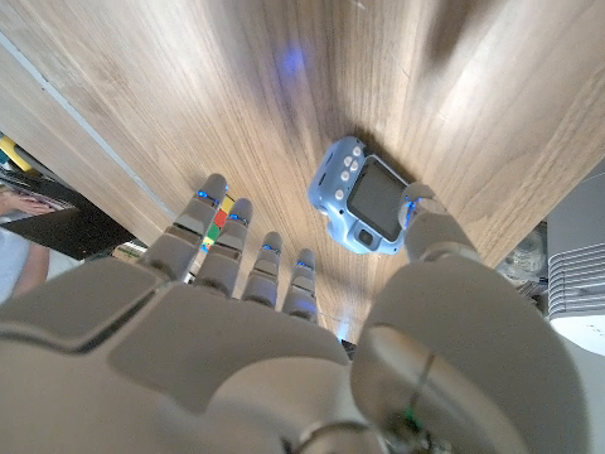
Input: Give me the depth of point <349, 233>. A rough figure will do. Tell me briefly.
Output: Somewhere near 19 centimetres.
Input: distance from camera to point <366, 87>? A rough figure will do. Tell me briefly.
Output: I'd estimate 17 centimetres.
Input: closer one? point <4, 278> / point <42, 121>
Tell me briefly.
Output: The nearer one is point <42, 121>.
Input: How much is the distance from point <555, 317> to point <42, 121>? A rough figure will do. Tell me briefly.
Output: Just about 125 centimetres.
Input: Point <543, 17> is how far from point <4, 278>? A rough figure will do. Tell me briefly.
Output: roughly 150 centimetres
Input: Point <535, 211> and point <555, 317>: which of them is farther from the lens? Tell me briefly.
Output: Point <555, 317> is further.
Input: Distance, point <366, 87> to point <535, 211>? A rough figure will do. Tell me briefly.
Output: Somewhere around 14 centimetres.
